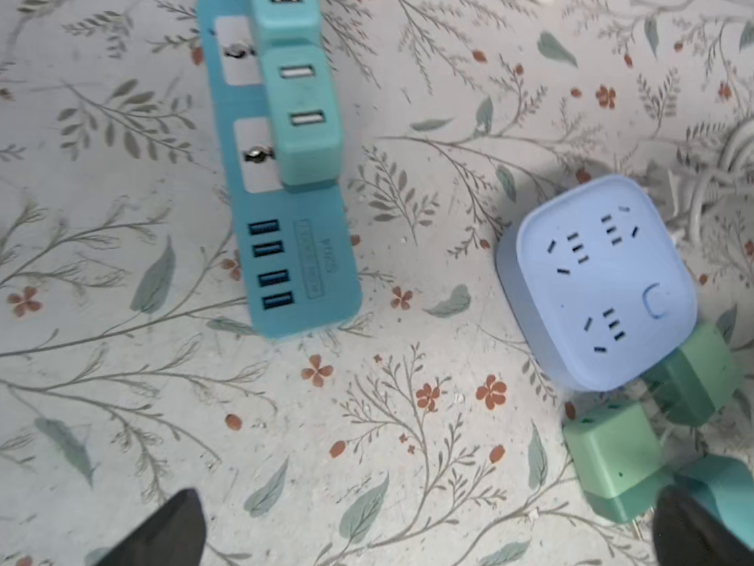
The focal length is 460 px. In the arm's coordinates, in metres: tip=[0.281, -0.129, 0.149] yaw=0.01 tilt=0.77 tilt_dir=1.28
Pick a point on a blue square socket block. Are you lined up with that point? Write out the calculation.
Blue square socket block: pixel (596, 280)
Spot straight below the gripper: (346, 441)
Offset right in the picture ≈ 0.127 m
Offset up in the picture ≈ 0.074 m
Picture right, in the arm's axes = (cos(yaw), sin(yaw)) = (cos(0.01), sin(0.01)) = (1.000, 0.010)
Picture up, in the arm's axes = (-sin(yaw), cos(yaw)) = (-0.010, 1.000)
Move = offset right × picture right + offset up × picture up = 0.127 × (1.000, 0.010) + 0.074 × (-0.010, 1.000) = (0.126, 0.075) m
New position = tip + move = (0.281, -0.129) + (0.126, 0.075) = (0.407, -0.054) m
Length of the move = √(0.126² + 0.075²) = 0.147 m
Lined up (within 0.02 m)? 0.147 ≥ 0.02, so no
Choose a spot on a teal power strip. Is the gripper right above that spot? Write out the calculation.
Teal power strip: pixel (289, 224)
Spot straight below the gripper: (346, 441)
Offset right in the picture ≈ -0.033 m
Offset up in the picture ≈ 0.090 m
Picture right, in the arm's axes = (cos(yaw), sin(yaw)) = (cos(0.01), sin(0.01)) = (1.000, 0.010)
Picture up, in the arm's axes = (-sin(yaw), cos(yaw)) = (-0.010, 1.000)
Move = offset right × picture right + offset up × picture up = -0.033 × (1.000, 0.010) + 0.090 × (-0.010, 1.000) = (-0.034, 0.090) m
New position = tip + move = (0.281, -0.129) + (-0.034, 0.090) = (0.247, -0.039) m
Length of the move = √((-0.034)² + 0.090²) = 0.096 m
Lined up (within 0.02 m)? 0.096 ≥ 0.02, so no
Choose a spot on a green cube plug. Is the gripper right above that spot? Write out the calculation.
Green cube plug: pixel (694, 379)
Spot straight below the gripper: (346, 441)
Offset right in the picture ≈ 0.188 m
Offset up in the picture ≈ 0.025 m
Picture right, in the arm's axes = (cos(yaw), sin(yaw)) = (cos(0.01), sin(0.01)) = (1.000, 0.010)
Picture up, in the arm's axes = (-sin(yaw), cos(yaw)) = (-0.010, 1.000)
Move = offset right × picture right + offset up × picture up = 0.188 × (1.000, 0.010) + 0.025 × (-0.010, 1.000) = (0.188, 0.027) m
New position = tip + move = (0.281, -0.129) + (0.188, 0.027) = (0.469, -0.102) m
Length of the move = √(0.188² + 0.027²) = 0.190 m
Lined up (within 0.02 m)? 0.190 ≥ 0.02, so no
